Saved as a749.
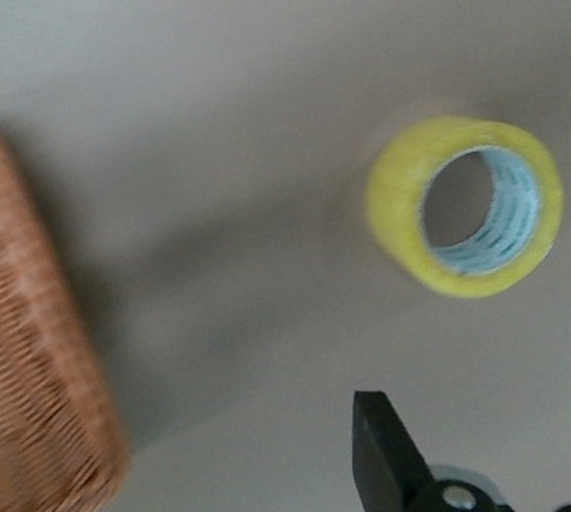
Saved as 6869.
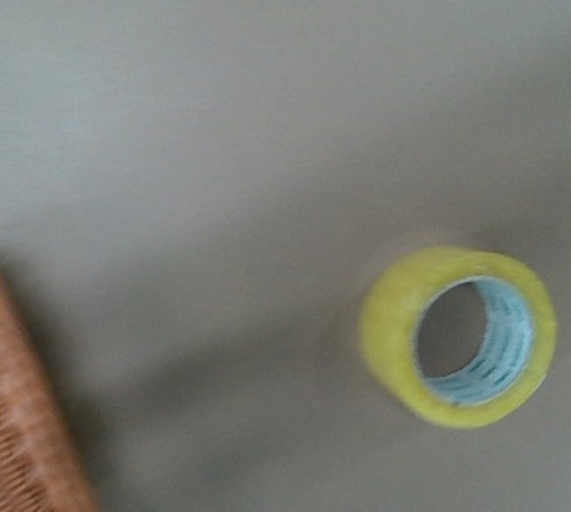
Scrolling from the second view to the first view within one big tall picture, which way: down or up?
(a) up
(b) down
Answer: b
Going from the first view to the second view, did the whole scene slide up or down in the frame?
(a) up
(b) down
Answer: b
